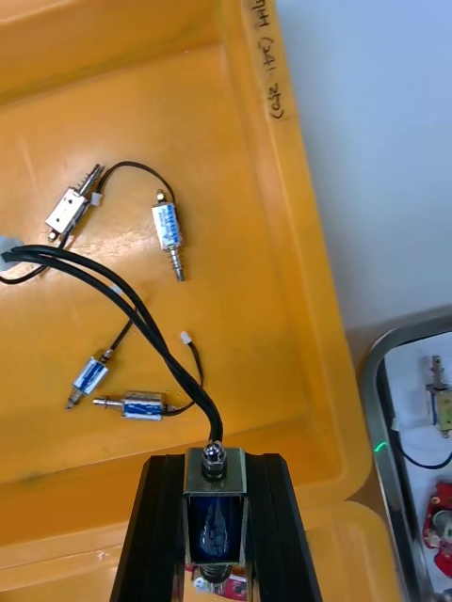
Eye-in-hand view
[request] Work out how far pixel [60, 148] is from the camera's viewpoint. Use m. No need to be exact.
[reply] 0.25 meters from the camera.
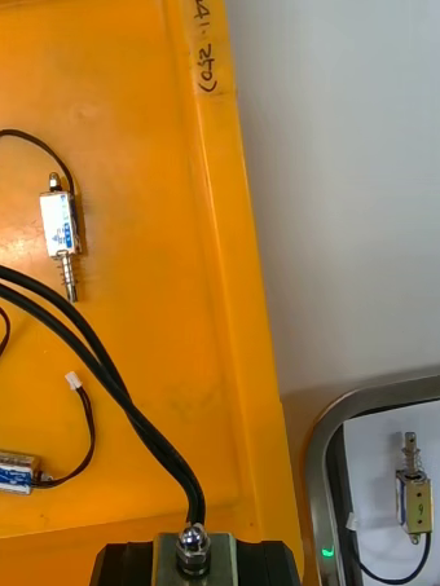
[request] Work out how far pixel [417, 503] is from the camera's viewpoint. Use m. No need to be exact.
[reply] 0.26 meters from the camera.
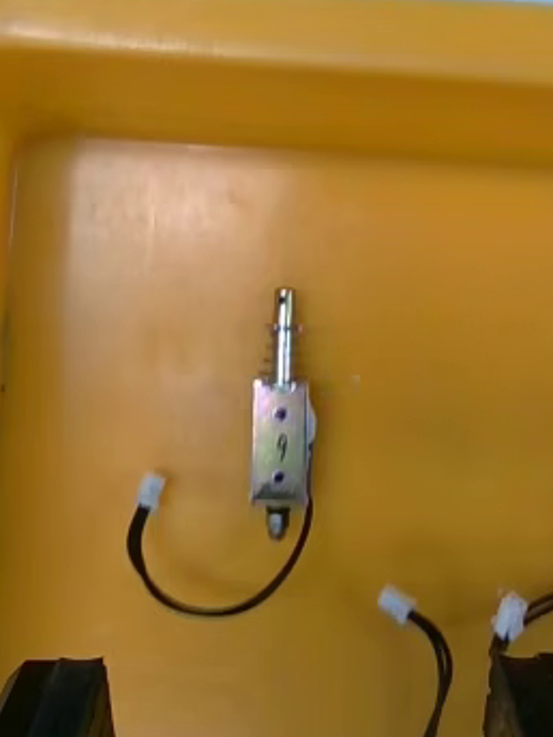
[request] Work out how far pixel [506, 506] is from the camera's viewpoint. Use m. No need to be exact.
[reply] 0.22 meters from the camera.
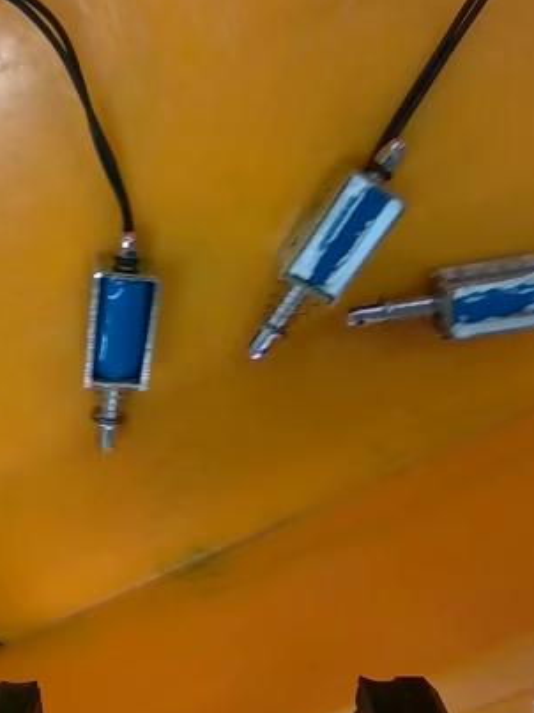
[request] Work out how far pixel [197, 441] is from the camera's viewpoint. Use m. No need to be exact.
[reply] 0.19 meters from the camera.
